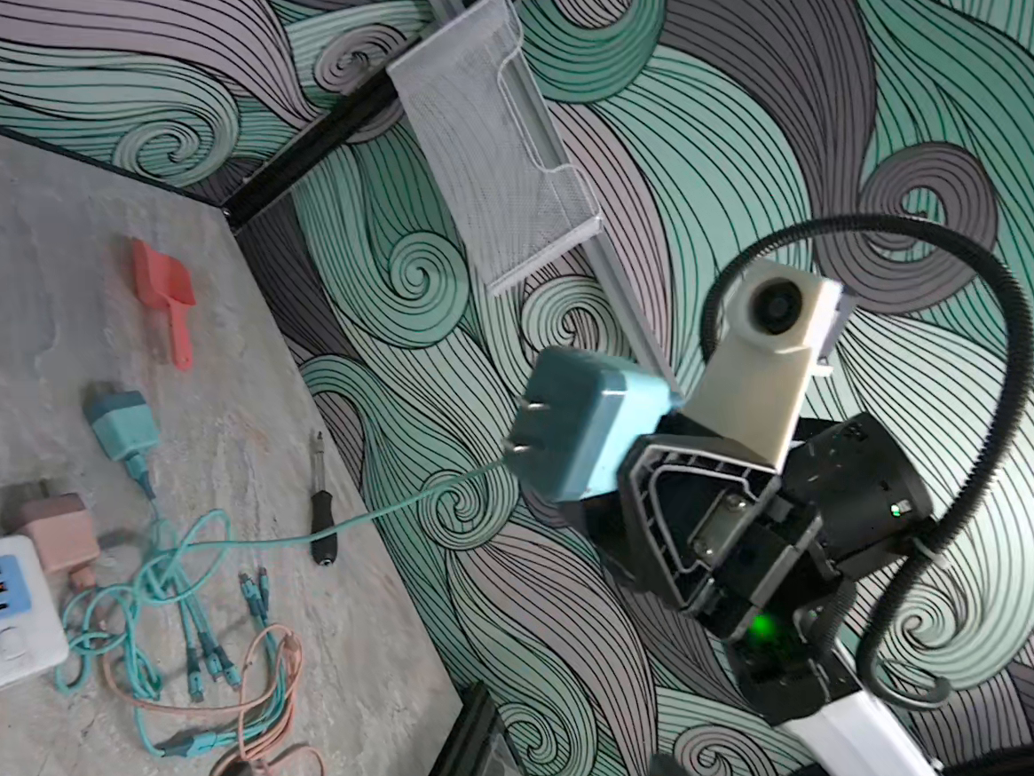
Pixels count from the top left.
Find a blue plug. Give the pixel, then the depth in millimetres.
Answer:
[595, 434], 180 mm
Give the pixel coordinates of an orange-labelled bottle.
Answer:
I can't spot any orange-labelled bottle.
